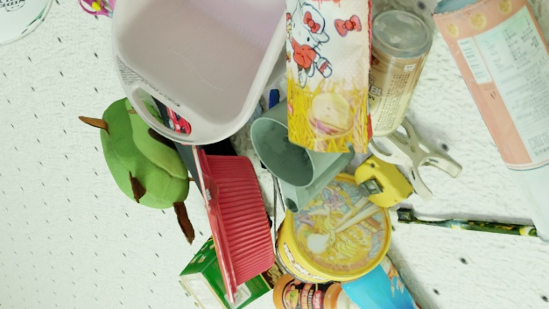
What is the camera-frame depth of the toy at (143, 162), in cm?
107.6
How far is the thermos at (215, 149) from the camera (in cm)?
105.5
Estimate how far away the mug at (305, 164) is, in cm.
82.3
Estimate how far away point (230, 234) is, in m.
0.91
